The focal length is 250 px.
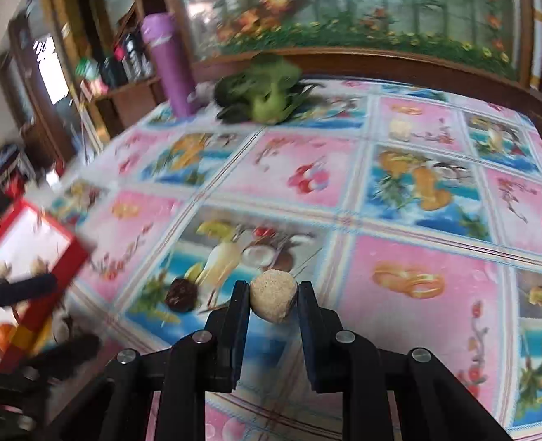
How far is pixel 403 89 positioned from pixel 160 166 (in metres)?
0.42

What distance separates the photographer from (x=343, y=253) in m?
0.18

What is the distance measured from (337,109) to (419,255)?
0.28 metres

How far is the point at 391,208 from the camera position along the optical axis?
198mm

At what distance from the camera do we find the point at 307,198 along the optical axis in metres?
0.22

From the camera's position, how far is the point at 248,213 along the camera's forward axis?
22.1 centimetres

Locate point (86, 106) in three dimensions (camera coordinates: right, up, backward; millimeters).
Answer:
(-1483, 914, -1491)

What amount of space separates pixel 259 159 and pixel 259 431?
0.841ft

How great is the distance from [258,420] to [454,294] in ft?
0.48

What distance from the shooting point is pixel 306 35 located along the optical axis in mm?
967

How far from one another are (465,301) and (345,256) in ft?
0.31

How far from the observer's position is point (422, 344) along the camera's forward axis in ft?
0.39

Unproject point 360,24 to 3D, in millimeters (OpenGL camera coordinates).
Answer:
(400, 887, -846)

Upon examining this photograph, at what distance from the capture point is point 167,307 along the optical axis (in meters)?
0.17

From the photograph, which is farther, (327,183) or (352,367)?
(327,183)

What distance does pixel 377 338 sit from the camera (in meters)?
0.13

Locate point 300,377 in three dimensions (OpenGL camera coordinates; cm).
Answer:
(1.6, -8.7, -12.2)

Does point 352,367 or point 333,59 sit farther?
point 333,59

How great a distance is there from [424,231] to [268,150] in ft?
0.64

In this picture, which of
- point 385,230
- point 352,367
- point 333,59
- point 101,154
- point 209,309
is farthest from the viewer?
point 333,59

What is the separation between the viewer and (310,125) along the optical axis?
32.6 cm

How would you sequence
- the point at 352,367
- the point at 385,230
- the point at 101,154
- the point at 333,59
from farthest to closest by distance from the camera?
the point at 333,59
the point at 101,154
the point at 385,230
the point at 352,367
